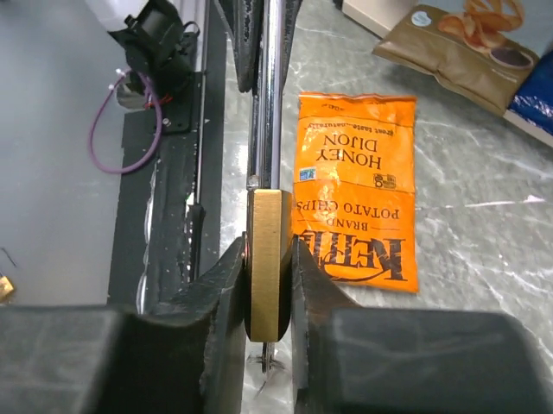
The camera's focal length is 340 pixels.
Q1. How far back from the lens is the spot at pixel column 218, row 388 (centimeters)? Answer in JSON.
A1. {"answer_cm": 6.8}

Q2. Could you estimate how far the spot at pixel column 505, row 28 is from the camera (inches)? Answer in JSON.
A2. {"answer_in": 17.9}

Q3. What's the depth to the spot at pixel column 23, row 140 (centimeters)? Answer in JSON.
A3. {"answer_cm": 57.1}

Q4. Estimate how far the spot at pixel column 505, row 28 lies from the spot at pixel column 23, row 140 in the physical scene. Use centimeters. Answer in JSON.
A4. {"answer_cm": 76.1}

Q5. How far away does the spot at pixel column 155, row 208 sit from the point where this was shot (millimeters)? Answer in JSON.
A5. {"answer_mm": 497}

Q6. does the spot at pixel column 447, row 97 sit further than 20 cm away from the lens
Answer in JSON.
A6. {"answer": true}

